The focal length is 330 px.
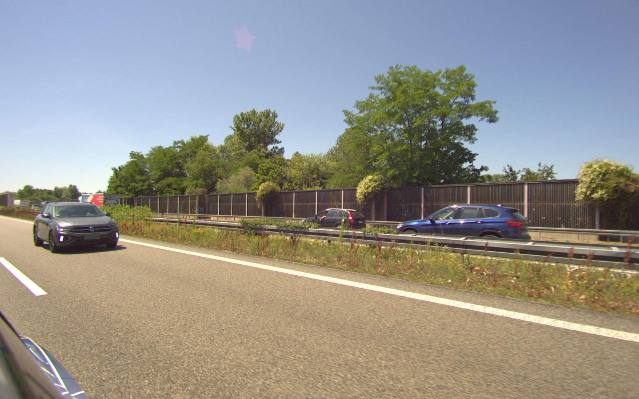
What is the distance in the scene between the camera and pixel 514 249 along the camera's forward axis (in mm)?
6640

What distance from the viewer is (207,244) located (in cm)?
1208

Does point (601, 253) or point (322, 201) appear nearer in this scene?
point (601, 253)

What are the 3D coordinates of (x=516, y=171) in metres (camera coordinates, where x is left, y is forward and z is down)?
(-19.76, 32.56, -2.54)

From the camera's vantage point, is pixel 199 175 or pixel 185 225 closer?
pixel 185 225

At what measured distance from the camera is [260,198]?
42.0 metres

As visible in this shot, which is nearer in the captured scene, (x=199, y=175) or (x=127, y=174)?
(x=199, y=175)

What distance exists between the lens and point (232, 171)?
6975 cm

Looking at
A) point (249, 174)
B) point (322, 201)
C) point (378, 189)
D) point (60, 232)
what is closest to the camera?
point (60, 232)

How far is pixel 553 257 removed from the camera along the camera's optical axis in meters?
6.21

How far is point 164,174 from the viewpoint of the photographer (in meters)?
66.5

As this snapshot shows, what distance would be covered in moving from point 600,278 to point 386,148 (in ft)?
97.7

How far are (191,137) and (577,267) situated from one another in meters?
78.8

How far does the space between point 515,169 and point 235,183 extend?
39.1m

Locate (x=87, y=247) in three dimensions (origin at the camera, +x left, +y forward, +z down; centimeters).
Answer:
(788, 1150, 166)

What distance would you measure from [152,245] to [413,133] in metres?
25.4

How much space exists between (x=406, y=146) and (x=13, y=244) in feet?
85.9

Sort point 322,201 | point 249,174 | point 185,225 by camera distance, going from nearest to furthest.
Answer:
1. point 185,225
2. point 322,201
3. point 249,174

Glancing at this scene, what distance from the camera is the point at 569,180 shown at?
21.7m

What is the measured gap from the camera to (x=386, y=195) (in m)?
32.1

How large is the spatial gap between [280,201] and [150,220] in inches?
984

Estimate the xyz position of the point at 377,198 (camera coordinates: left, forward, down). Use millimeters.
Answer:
(-6129, 32099, -5)

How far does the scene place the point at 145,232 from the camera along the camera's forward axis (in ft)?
51.0
